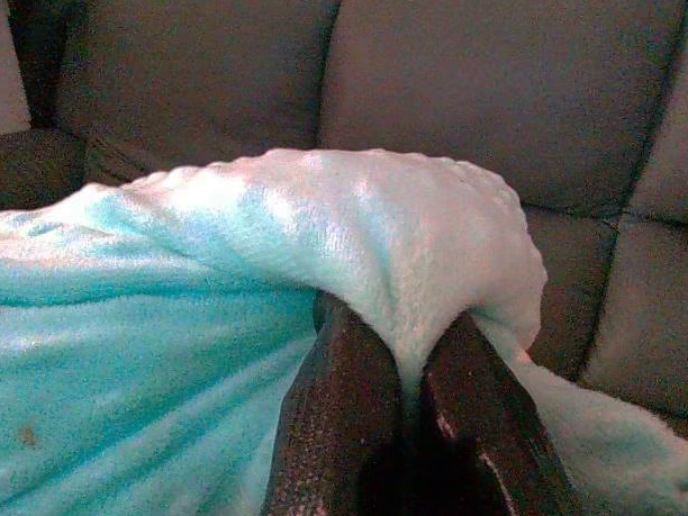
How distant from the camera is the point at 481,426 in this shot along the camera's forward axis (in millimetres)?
61

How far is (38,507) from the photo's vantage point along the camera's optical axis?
78 millimetres

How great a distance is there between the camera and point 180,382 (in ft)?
0.309

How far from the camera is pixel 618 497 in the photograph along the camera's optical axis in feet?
0.248

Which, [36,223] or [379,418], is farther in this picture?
[36,223]

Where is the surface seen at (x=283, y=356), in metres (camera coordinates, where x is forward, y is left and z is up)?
(0.101, 0.013, -0.022)

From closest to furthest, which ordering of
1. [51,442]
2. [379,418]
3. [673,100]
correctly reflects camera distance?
[379,418] → [51,442] → [673,100]

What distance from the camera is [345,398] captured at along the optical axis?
6.2 centimetres

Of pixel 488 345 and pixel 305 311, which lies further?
pixel 305 311

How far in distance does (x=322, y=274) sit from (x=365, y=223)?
0.013 m

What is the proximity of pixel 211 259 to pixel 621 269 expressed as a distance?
2.403ft

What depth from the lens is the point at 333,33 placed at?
2.573ft

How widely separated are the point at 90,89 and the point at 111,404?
1.028 m

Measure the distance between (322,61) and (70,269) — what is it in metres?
0.789

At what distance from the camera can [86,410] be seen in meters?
0.086

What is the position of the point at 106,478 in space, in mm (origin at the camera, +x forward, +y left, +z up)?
(81, 42, -39)

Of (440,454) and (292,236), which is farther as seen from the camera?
(292,236)

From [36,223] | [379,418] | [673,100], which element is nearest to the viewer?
[379,418]

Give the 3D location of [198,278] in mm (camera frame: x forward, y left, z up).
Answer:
(101, 32, -4)

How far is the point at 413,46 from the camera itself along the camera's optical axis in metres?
0.718

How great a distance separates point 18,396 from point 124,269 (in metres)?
0.030

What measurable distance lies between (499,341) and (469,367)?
1.28 inches

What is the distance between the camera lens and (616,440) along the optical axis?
0.262 ft
